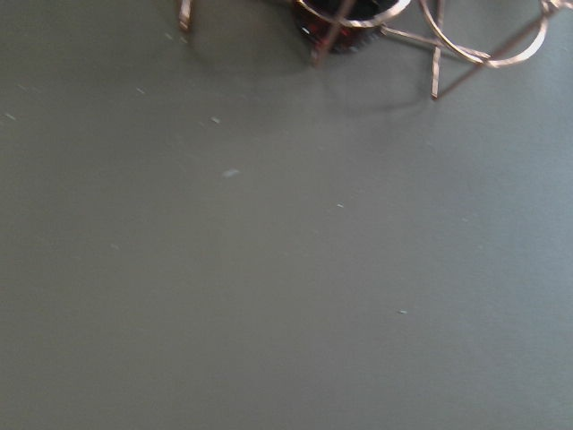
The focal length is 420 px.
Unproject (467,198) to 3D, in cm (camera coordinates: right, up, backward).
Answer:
(12.6, 1.3, -29.1)

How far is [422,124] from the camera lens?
292 mm

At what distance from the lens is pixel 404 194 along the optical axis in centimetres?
28.2

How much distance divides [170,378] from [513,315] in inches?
9.11

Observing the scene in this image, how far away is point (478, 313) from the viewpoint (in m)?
0.28

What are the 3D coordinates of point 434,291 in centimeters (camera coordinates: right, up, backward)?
(9.9, -5.0, -27.9)

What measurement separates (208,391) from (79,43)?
225 millimetres

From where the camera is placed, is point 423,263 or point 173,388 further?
point 423,263

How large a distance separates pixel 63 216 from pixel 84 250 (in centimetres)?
2.3

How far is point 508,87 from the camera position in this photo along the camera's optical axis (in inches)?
12.24

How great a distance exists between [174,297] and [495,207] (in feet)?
0.74

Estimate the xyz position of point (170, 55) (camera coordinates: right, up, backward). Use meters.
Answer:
(-0.074, 0.103, -0.265)

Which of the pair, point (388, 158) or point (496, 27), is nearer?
point (388, 158)

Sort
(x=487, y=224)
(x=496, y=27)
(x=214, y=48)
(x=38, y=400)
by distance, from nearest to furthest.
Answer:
1. (x=38, y=400)
2. (x=214, y=48)
3. (x=487, y=224)
4. (x=496, y=27)

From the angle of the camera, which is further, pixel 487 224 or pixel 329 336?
pixel 487 224

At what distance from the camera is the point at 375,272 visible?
0.27 m

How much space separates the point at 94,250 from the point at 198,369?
3.65 inches

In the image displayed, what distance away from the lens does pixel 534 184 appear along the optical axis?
303 millimetres

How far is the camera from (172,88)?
26.3 cm

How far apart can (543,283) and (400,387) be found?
0.13 meters

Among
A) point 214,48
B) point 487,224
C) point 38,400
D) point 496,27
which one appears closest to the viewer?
point 38,400

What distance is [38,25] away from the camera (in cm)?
25.2

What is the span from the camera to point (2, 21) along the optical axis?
9.72 inches
